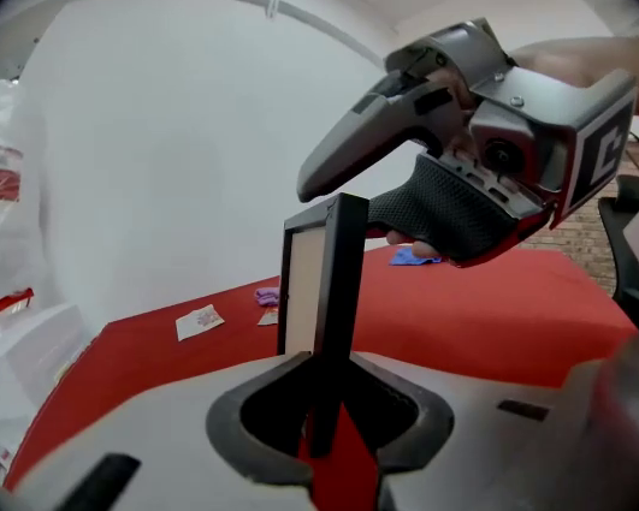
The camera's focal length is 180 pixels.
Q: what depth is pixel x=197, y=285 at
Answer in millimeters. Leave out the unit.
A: 457
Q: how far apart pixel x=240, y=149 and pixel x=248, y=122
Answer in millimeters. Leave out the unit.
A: 115
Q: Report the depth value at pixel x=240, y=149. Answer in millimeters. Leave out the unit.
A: 516
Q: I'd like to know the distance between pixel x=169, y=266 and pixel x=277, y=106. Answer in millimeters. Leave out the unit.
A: 662
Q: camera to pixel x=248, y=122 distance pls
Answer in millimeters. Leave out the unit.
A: 523
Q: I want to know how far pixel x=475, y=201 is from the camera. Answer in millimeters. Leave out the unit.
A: 89
